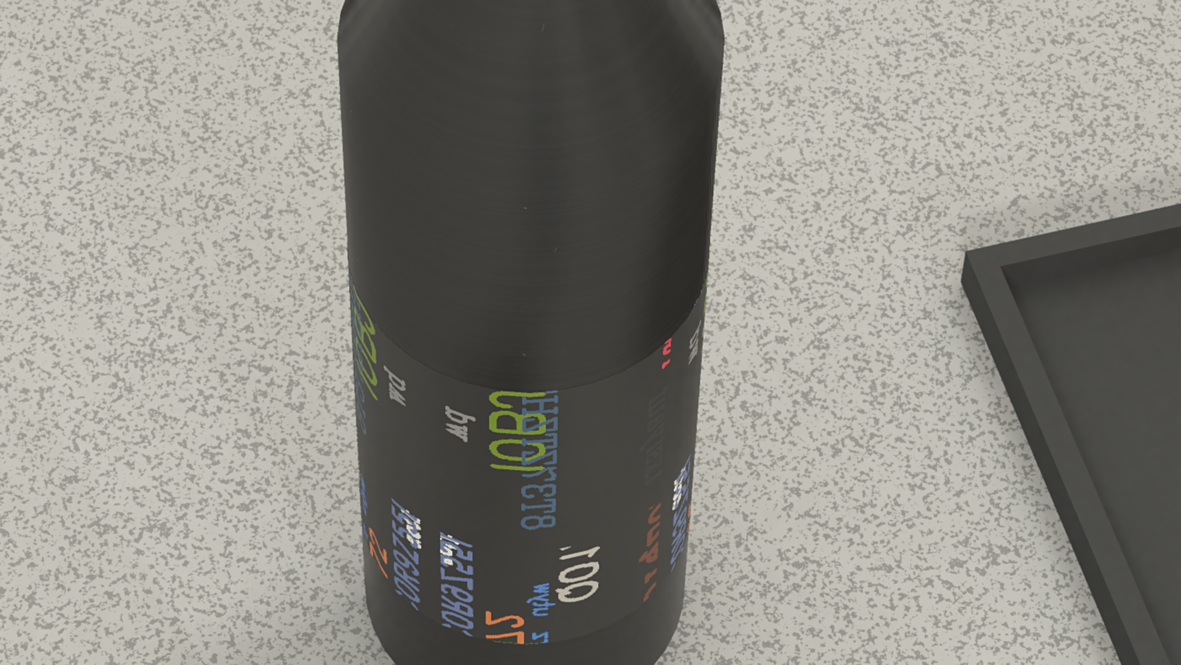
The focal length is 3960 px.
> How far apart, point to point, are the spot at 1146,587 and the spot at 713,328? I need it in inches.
About 5.8 inches.
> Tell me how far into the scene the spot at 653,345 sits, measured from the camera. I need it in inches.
That's 37.1 inches.
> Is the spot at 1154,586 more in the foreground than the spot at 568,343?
No.
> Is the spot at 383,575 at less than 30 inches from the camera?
No.
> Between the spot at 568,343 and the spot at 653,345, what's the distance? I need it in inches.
About 1.1 inches, straight-line.
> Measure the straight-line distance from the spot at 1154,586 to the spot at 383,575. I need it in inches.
Roughly 8.4 inches.
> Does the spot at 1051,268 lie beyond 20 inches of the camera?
Yes.
